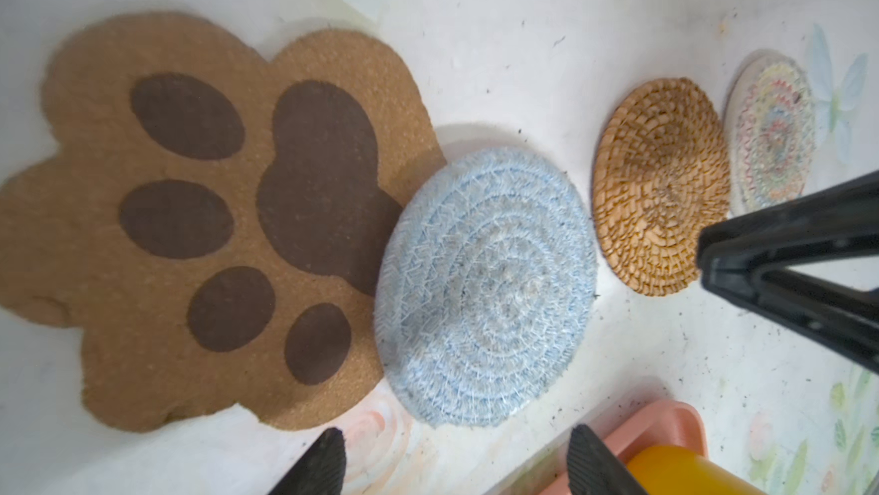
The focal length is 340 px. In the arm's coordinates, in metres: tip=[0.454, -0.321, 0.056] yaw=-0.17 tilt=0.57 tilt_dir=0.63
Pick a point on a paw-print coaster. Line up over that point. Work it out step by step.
Paw-print coaster: pixel (196, 233)
Going straight down, the gripper lands at: (424, 406)
Gap right in the image ≈ -0.064 m
Gap up in the image ≈ 0.057 m
Image right, in the arm's axes = (cos(yaw), sin(yaw)) = (cos(-0.17), sin(-0.17)) = (0.986, -0.169)
Image up, in the arm's axes = (-sin(yaw), cos(yaw)) = (0.169, 0.986)
Move = gap right × image right + gap up × image up = -0.064 × (0.986, -0.169) + 0.057 × (0.169, 0.986) = (-0.053, 0.067) m
Target = tip + move = (0.454, -0.321) + (-0.053, 0.067) = (0.401, -0.254) m
Length of the move = √((-0.053)² + 0.067²) = 0.085 m
Lined up to begin with (within 0.02 m)? 0.085 ≥ 0.02, so no
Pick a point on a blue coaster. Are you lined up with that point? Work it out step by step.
Blue coaster: pixel (488, 268)
Going straight down, the gripper lands at: (424, 406)
Gap right in the image ≈ 0.030 m
Gap up in the image ≈ 0.044 m
Image right, in the arm's axes = (cos(yaw), sin(yaw)) = (cos(-0.17), sin(-0.17)) = (0.986, -0.169)
Image up, in the arm's axes = (-sin(yaw), cos(yaw)) = (0.169, 0.986)
Move = gap right × image right + gap up × image up = 0.030 × (0.986, -0.169) + 0.044 × (0.169, 0.986) = (0.037, 0.038) m
Target = tip + move = (0.454, -0.321) + (0.037, 0.038) = (0.491, -0.283) m
Length of the move = √(0.037² + 0.038²) = 0.053 m
Lined up (within 0.02 m)? 0.053 ≥ 0.02, so no
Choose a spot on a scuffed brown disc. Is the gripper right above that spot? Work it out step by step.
Scuffed brown disc: pixel (661, 171)
Going straight down, the gripper lands at: (424, 406)
Gap right in the image ≈ 0.134 m
Gap up in the image ≈ 0.086 m
Image right, in the arm's axes = (cos(yaw), sin(yaw)) = (cos(-0.17), sin(-0.17)) = (0.986, -0.169)
Image up, in the arm's axes = (-sin(yaw), cos(yaw)) = (0.169, 0.986)
Move = gap right × image right + gap up × image up = 0.134 × (0.986, -0.169) + 0.086 × (0.169, 0.986) = (0.147, 0.062) m
Target = tip + move = (0.454, -0.321) + (0.147, 0.062) = (0.601, -0.259) m
Length of the move = √(0.147² + 0.062²) = 0.160 m
Lined up (within 0.02 m)? 0.160 ≥ 0.02, so no
